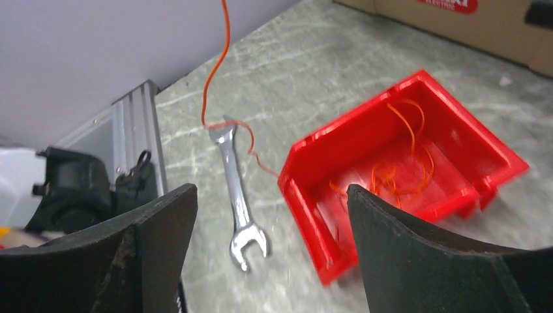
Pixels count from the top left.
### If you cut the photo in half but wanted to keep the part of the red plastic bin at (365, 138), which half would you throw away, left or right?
Left

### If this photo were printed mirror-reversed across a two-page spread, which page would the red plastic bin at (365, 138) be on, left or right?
Left

